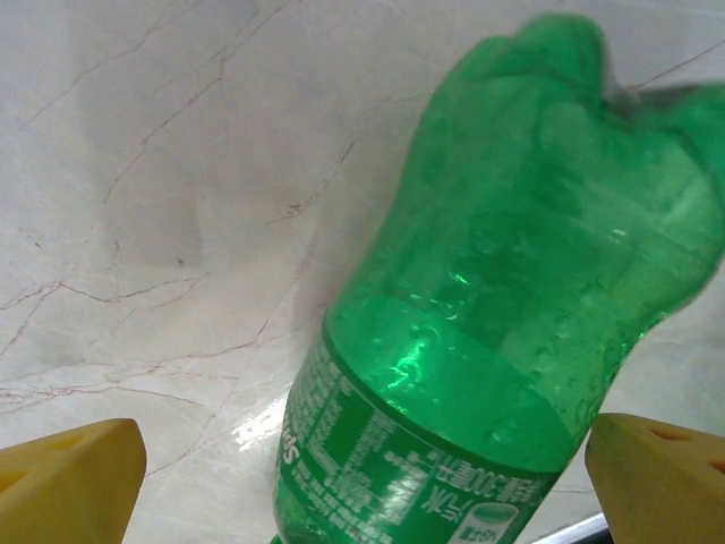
the surface at (x=689, y=58) compared to the green bottle located at (x=511, y=282), nearer ... The green bottle located at (x=511, y=282).
farther one between the surface at (x=262, y=70) and the surface at (x=35, y=316) ... The surface at (x=35, y=316).
sensor-to-surface at (x=578, y=129) distance ... 3.7 inches.
the surface at (x=44, y=24) depth ... 4.6 inches.
the green bottle located at (x=511, y=282) to the surface at (x=76, y=35) straight line ... 5.0 inches.
